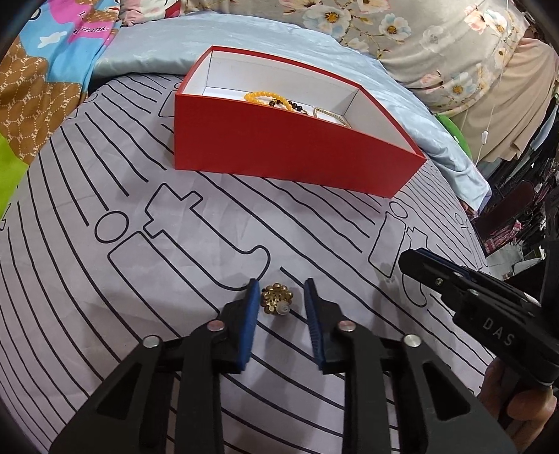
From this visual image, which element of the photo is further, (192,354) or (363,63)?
(363,63)

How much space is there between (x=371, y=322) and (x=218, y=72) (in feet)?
1.09

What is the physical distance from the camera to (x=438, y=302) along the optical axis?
0.17m

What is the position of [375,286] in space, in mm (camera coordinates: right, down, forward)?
(76, 47, 157)

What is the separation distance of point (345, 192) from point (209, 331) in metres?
0.17

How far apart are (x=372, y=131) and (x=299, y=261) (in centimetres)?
22.1

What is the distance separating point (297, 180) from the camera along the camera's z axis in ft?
0.61

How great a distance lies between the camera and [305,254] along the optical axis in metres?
0.15

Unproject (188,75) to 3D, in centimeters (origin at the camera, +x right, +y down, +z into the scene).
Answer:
(-7.0, -11.6, 12.7)

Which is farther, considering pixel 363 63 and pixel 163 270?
pixel 363 63

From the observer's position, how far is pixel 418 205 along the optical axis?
242mm

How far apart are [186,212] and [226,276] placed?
5.2 cm

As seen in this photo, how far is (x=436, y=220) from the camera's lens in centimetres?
24.4

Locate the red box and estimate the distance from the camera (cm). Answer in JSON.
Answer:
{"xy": [298, 157], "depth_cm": 16.4}

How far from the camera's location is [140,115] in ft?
0.58

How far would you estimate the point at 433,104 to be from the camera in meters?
0.87

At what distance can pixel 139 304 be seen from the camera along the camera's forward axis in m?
0.10
